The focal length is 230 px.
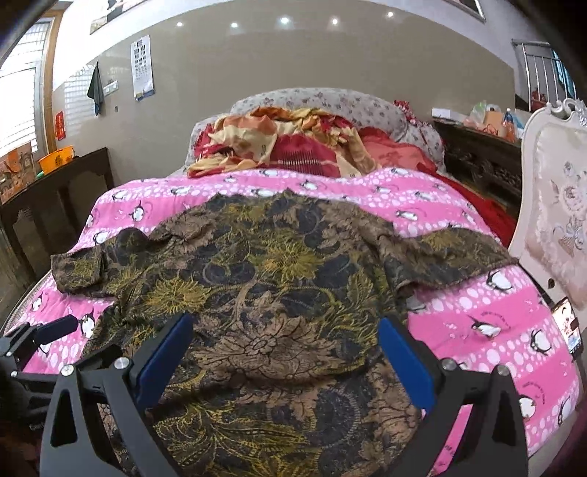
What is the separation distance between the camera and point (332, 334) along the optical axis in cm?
23.3

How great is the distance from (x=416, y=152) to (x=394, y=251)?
0.833 metres

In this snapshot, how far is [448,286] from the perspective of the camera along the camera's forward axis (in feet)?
0.906

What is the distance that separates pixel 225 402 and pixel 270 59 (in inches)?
58.32

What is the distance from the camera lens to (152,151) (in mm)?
1307

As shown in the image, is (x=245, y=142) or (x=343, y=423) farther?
(x=245, y=142)

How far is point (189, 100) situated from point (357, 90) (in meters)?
1.044

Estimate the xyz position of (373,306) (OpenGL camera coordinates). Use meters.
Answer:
(0.104, -0.066, -0.241)

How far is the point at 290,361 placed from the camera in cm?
19.8

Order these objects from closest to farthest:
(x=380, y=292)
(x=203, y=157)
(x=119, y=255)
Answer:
(x=380, y=292) < (x=119, y=255) < (x=203, y=157)

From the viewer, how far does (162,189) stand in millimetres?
461

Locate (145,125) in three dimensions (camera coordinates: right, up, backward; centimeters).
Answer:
(-99.3, 89.3, -119.4)

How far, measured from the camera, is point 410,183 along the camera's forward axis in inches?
19.60

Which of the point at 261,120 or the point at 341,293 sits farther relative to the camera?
the point at 261,120

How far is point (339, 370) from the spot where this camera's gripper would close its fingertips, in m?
0.101

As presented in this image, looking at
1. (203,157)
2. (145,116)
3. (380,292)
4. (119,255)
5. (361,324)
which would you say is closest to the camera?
(361,324)

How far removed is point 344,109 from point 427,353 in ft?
3.592

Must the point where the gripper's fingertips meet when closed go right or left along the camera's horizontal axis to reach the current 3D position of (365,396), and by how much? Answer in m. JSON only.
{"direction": "right", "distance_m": 0.070}

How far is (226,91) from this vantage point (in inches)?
42.59

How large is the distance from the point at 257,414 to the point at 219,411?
34 mm

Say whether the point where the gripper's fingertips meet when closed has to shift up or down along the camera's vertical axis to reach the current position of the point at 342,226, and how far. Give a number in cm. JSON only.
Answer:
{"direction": "up", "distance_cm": 7.6}

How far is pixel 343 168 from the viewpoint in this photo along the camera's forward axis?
81.1 centimetres

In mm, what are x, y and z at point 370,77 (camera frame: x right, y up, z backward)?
(517, 1028, -968)

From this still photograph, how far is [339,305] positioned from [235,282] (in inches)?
5.59

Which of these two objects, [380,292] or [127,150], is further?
[127,150]

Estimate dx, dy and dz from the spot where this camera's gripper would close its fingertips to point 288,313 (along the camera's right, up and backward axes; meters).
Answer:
(0.005, -0.038, -0.125)

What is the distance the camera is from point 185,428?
135 millimetres
